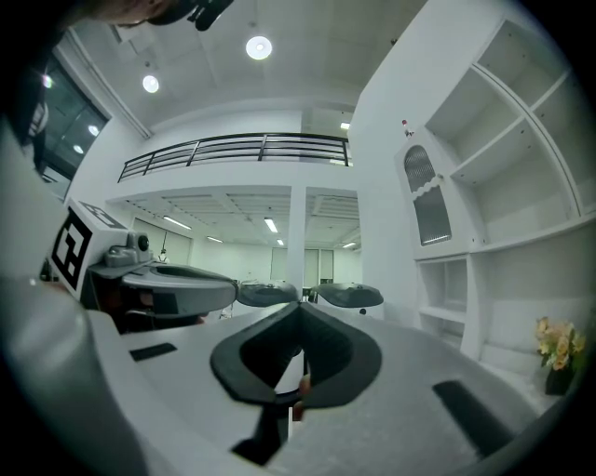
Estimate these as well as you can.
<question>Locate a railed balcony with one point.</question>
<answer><243, 150></answer>
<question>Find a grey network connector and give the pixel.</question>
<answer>I don't see the grey network connector anywhere in the frame.</answer>
